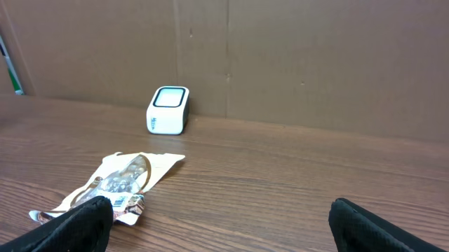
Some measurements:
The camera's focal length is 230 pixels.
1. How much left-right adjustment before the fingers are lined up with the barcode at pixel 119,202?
Left 13.8 cm.
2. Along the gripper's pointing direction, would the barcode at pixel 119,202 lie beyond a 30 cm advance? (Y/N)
N.
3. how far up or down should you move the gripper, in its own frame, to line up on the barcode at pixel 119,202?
Down 14.8 cm.
